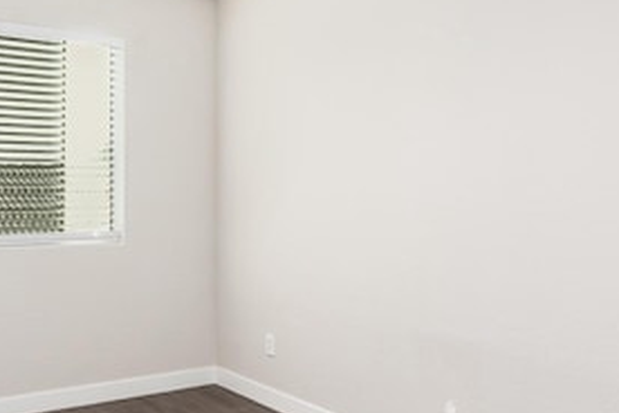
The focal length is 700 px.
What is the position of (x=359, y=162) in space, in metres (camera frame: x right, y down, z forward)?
(0.23, -0.23, 3.68)

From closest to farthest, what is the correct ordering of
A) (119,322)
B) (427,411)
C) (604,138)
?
1. (604,138)
2. (427,411)
3. (119,322)

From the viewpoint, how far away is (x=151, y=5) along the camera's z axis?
4.28 m

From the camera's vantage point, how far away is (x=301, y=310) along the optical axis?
13.2 ft

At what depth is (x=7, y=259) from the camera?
3678 mm

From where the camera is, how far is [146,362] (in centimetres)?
429

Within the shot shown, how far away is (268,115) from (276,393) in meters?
1.65

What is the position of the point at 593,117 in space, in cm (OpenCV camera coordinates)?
(100, -33, 281)

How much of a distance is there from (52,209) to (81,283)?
48cm

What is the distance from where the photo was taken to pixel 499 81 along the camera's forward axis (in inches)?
122

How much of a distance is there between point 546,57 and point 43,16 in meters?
2.62

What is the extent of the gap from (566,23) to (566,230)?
0.78m

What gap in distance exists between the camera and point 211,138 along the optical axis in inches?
182

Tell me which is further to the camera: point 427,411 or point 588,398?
point 427,411

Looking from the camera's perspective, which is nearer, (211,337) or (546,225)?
(546,225)

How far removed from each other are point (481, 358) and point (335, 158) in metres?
1.25

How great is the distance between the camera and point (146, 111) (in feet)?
14.0

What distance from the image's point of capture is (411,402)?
3.43m

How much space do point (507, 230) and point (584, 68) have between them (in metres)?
0.68

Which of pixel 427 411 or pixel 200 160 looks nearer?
pixel 427 411

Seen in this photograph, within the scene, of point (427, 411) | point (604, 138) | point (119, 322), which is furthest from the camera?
point (119, 322)

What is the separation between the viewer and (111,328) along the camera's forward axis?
4115 millimetres

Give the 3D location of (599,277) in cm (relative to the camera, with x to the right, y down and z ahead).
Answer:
(102, 25, 280)
